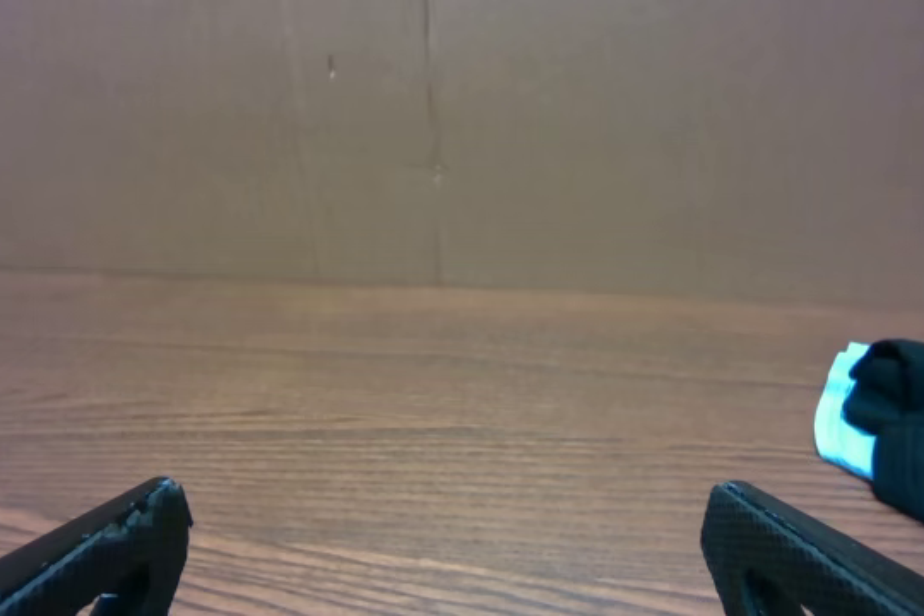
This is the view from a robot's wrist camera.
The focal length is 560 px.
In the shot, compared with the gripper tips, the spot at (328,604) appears lower.
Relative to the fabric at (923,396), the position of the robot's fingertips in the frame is lower.
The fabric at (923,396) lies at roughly 38.3 centimeters from the camera.
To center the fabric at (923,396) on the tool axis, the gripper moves 33.1 centimeters to the right and 14.5 centimeters down.
